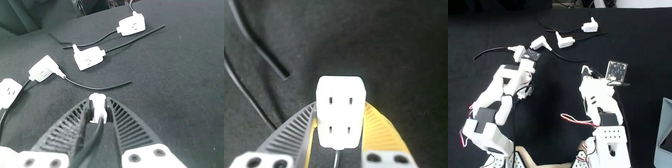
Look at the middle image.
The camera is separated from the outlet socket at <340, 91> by 9 cm.
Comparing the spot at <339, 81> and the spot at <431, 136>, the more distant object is the spot at <431, 136>.
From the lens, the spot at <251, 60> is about 11 cm away.
